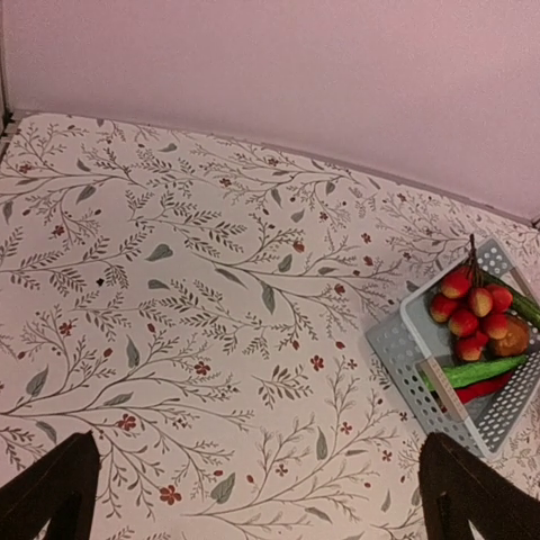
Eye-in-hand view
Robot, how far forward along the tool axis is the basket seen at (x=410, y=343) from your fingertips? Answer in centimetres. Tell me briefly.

Roughly 24.6 centimetres ahead of the tips.

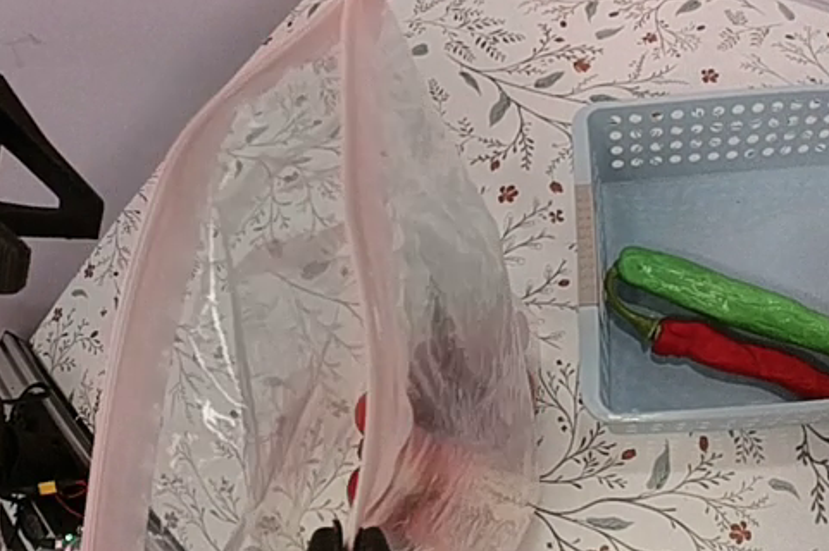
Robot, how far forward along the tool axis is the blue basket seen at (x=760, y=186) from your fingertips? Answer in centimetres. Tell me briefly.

Roughly 27.5 centimetres ahead of the tips.

